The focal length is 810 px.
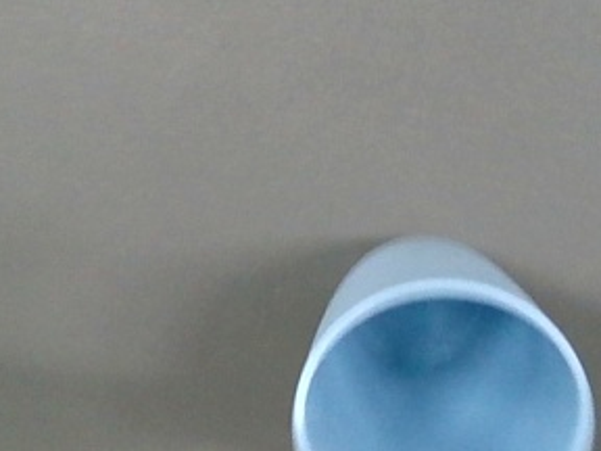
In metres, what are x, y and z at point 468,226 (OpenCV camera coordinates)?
(0.063, 0.001, 0.304)

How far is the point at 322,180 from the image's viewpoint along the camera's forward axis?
303 millimetres

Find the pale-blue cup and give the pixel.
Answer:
(443,408)

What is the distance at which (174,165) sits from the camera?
30.6 cm

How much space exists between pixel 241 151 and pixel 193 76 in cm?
3.2

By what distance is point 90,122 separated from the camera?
1.000 ft

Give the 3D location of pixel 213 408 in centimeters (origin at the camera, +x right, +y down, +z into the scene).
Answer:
(-3.5, 7.4, 32.4)

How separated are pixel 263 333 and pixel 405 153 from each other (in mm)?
89

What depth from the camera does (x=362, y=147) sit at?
30.0 cm

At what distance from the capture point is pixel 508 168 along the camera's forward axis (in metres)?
0.298

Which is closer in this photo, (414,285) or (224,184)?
(414,285)

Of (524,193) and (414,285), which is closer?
(414,285)

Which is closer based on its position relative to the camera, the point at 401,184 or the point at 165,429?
the point at 401,184

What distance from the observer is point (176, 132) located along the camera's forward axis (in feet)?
0.995

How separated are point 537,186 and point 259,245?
0.349 ft

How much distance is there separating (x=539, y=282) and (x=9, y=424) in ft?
0.724

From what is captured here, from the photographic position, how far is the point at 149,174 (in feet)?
1.007

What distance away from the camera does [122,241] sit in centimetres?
31.3
